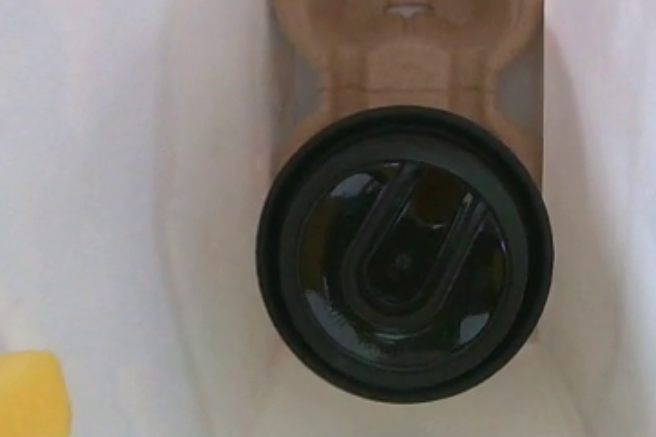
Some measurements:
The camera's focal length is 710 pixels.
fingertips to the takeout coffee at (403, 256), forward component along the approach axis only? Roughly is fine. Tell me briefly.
94 millimeters forward.

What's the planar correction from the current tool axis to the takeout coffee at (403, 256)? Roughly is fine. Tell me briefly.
Shift 3 millimeters to the right and 50 millimeters down.

